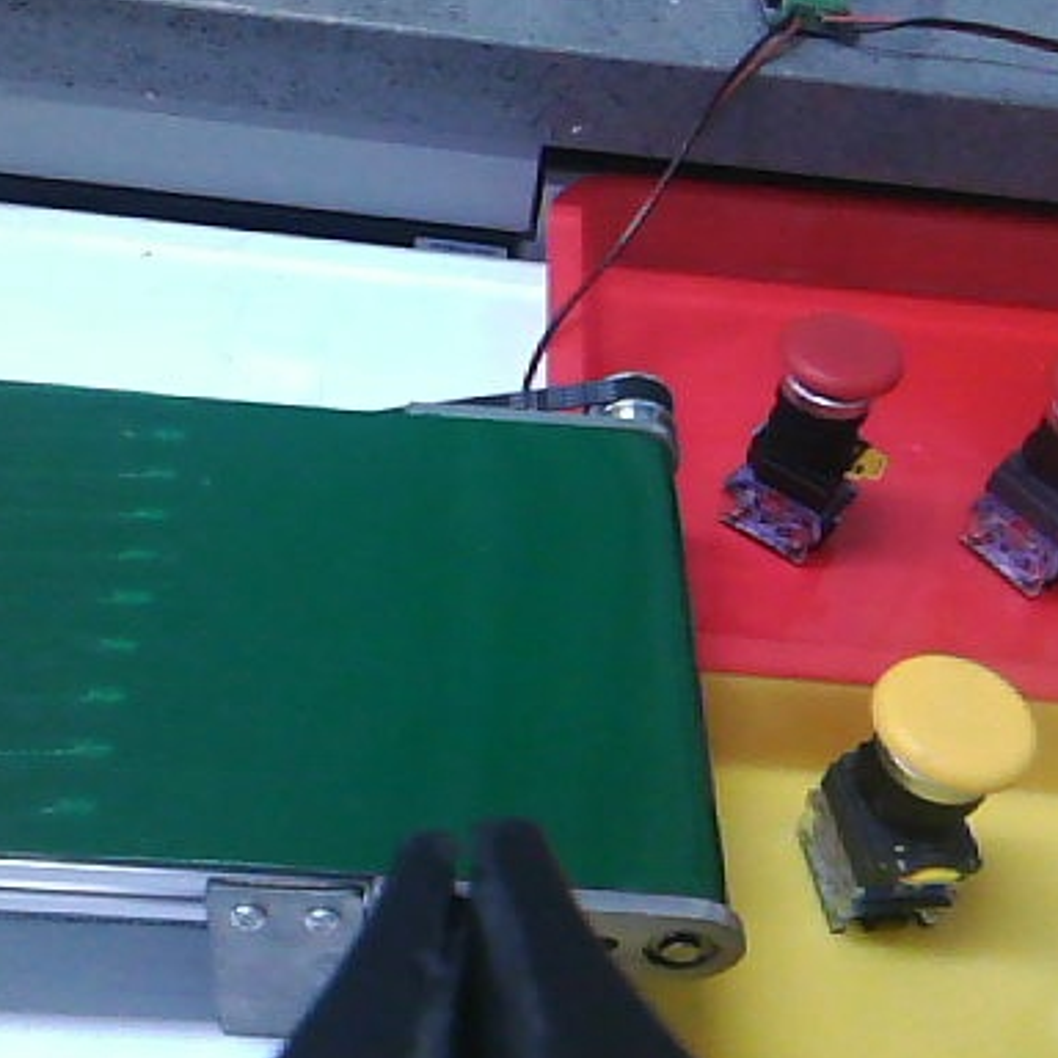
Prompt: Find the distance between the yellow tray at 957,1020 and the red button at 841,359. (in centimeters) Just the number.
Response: 18.6

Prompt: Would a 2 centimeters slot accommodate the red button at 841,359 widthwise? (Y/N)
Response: N.

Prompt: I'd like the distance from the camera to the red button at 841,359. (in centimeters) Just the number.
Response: 40.5

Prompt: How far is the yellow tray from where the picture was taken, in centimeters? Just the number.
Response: 34.6

